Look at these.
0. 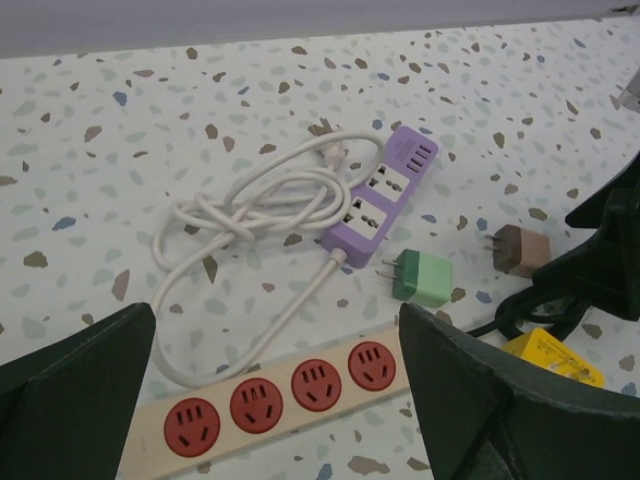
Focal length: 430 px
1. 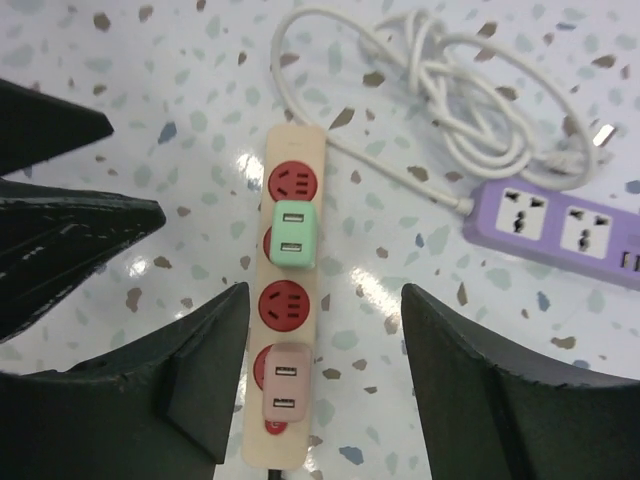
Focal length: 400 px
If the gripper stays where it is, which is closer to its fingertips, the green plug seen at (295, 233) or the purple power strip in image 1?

the green plug

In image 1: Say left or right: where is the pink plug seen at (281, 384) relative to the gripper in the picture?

left

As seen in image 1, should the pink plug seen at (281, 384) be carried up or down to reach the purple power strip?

up

